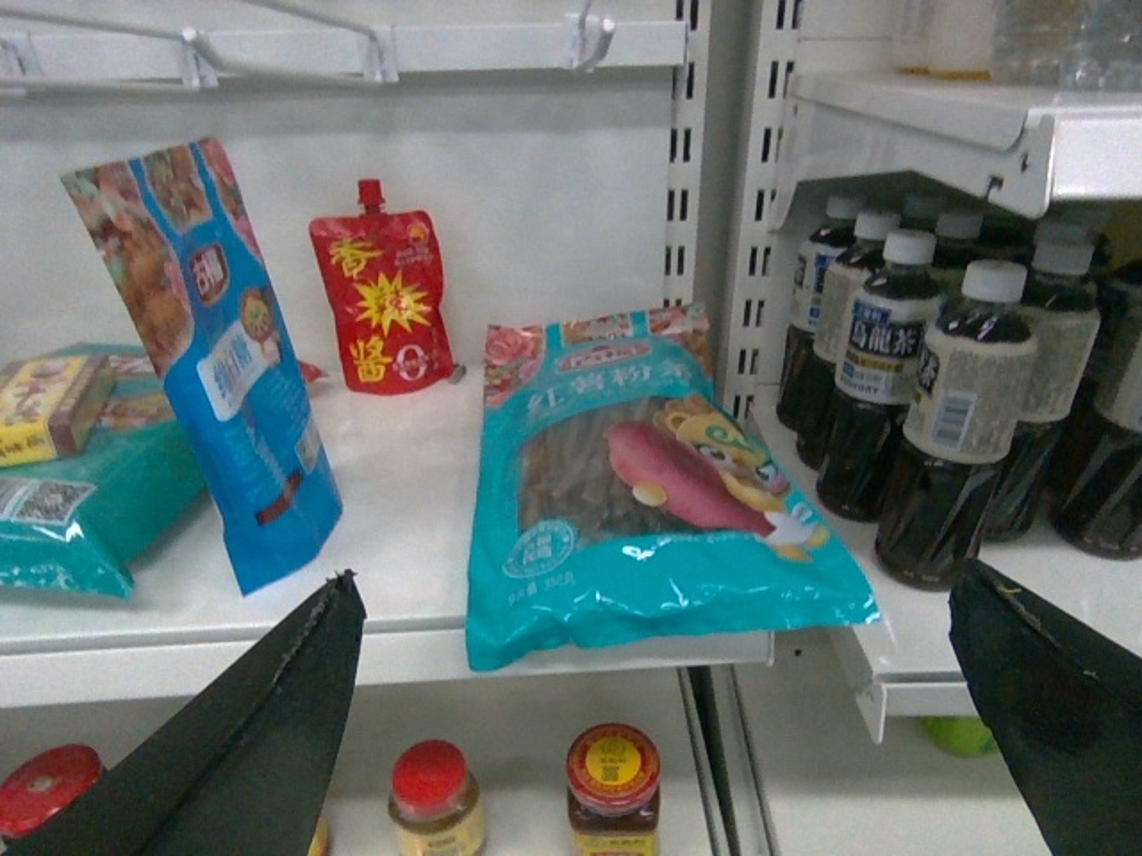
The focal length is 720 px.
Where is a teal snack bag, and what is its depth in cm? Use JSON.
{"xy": [165, 213], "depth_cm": 33.7}
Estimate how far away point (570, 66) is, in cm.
53.4
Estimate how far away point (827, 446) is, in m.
0.581
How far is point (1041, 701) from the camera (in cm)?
8.4
